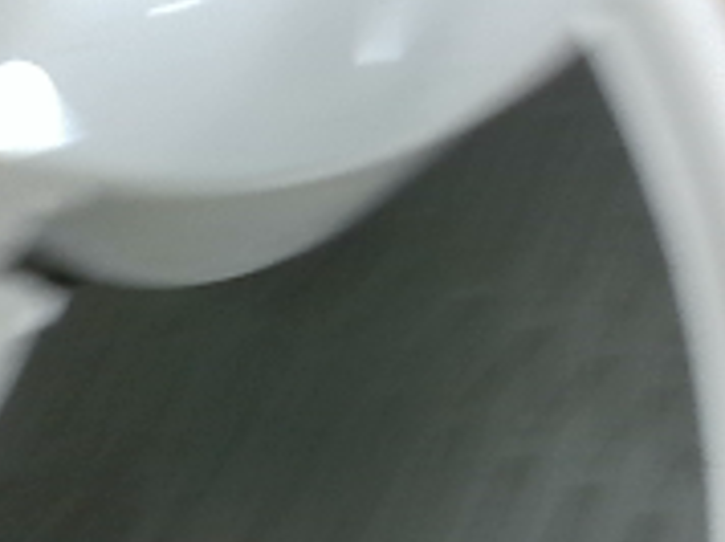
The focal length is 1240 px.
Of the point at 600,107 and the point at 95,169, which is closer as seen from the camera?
the point at 95,169

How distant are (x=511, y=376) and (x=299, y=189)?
3.8 cm

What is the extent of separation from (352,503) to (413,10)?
64 mm

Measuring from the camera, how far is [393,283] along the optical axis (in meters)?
0.165

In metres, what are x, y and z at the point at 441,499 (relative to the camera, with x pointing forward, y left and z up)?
(0.163, -0.010, -0.030)

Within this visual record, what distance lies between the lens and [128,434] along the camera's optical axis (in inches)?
6.20

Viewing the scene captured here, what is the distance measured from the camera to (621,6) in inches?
6.60

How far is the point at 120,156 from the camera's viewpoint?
15.2 centimetres

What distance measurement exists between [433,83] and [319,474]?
0.052 m

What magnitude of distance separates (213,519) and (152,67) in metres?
0.057

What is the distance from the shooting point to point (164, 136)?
0.153m

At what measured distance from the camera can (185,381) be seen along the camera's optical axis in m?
0.159

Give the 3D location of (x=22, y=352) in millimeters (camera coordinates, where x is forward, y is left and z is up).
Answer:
(156, 42, -10)

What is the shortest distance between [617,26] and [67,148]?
0.242ft

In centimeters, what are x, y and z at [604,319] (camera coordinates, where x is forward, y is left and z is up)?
(16.9, -3.3, -0.7)

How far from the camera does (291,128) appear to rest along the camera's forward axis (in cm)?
15.5

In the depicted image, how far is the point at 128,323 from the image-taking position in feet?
0.522

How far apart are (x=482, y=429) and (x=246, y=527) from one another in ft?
0.110

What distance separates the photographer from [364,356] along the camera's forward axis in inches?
6.43
